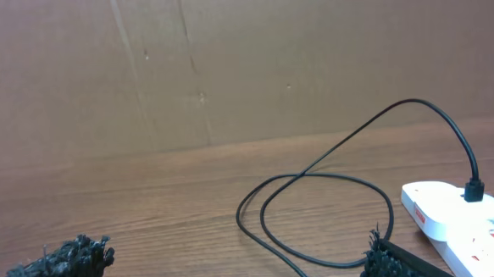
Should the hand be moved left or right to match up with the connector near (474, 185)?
I'd say right.
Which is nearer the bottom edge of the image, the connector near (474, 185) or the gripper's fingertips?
The gripper's fingertips are nearer the bottom of the image than the connector near (474, 185).
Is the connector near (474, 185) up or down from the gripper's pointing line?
Move the gripper down.
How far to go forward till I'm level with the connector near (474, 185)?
The connector near (474, 185): 157 mm.
